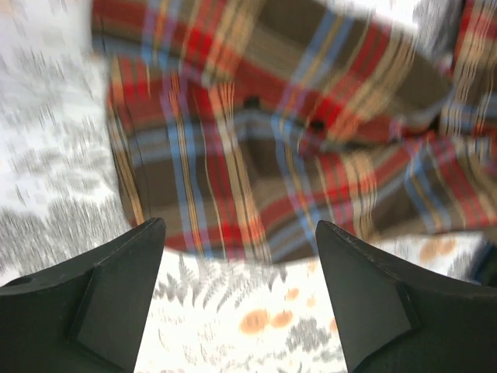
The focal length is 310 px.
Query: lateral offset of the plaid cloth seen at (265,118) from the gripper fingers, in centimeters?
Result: right by 2.0
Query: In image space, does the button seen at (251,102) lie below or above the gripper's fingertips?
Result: above
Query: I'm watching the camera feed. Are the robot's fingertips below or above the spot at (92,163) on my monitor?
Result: below
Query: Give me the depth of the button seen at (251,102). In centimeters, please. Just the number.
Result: 24.5
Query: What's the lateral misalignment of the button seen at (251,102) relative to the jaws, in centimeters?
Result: right by 0.8
